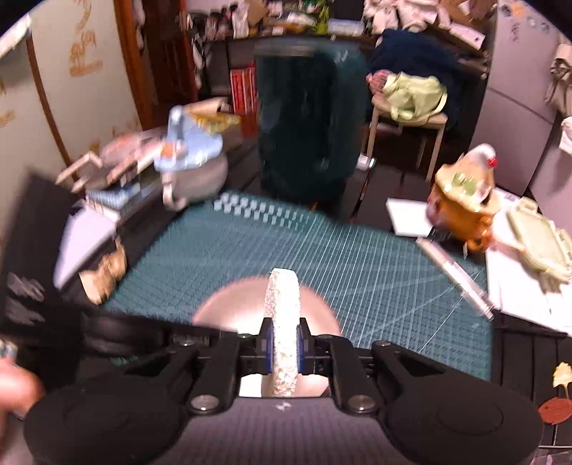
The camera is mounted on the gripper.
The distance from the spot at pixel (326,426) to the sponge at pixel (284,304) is 0.080 m.
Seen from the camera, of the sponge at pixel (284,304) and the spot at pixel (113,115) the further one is the spot at pixel (113,115).
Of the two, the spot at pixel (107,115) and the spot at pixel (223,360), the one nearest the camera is the spot at pixel (223,360).
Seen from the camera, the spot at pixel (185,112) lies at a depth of 0.309 m.
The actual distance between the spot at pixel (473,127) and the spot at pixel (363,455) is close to 1.758 m.
